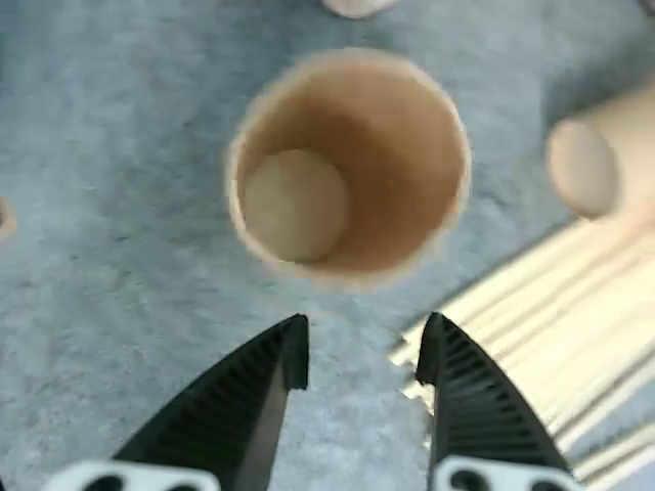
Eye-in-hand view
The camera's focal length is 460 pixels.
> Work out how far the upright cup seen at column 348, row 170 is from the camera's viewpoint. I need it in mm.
235 millimeters
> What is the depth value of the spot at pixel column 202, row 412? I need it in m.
0.091 meters
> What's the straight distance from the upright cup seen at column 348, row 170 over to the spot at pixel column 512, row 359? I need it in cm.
13.7 centimeters
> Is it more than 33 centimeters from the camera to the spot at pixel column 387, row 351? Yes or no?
no
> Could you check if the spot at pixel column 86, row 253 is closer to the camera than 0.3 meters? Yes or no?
yes
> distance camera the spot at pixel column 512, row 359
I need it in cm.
25.4 centimeters
